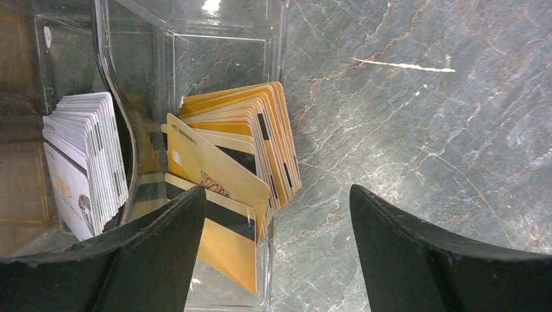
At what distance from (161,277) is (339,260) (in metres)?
0.156

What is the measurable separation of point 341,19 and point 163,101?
0.129m

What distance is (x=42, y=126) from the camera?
0.177 meters

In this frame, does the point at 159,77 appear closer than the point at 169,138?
No

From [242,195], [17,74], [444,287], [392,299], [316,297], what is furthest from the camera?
[316,297]

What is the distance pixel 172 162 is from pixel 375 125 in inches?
5.27

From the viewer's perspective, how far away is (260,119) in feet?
0.482

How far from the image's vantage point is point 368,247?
11.8cm

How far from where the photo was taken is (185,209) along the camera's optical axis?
0.117 metres

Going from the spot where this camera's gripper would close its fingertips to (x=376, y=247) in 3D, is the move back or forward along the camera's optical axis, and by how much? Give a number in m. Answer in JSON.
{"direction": "back", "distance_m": 0.041}

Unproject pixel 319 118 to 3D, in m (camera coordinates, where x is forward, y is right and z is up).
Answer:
(0.193, 0.027, 0.026)

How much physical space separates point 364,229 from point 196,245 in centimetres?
7.7

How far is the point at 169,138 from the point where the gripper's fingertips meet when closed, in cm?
7.0

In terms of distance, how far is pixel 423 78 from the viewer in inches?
7.38

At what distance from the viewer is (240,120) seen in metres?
0.145

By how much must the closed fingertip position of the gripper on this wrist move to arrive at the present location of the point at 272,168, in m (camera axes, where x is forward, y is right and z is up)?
(0.003, -0.002, 0.012)

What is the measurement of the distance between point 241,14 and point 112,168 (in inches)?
4.70

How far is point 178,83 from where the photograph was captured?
0.187 m

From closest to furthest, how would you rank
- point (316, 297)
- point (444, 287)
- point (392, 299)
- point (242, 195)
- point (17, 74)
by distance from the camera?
point (444, 287) → point (392, 299) → point (242, 195) → point (17, 74) → point (316, 297)

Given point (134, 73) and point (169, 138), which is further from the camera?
point (134, 73)

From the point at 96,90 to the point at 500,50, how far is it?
27.0 centimetres

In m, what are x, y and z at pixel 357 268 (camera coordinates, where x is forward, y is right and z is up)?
(0.218, 0.060, -0.087)

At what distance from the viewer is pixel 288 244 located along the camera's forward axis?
0.213m

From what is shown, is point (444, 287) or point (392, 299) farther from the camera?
point (392, 299)

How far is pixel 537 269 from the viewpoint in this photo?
1.69 inches

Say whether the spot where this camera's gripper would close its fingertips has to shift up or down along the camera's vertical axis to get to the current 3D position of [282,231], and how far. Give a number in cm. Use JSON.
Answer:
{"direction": "down", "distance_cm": 3.7}

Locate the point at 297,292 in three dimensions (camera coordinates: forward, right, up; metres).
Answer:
(0.223, 0.014, -0.108)
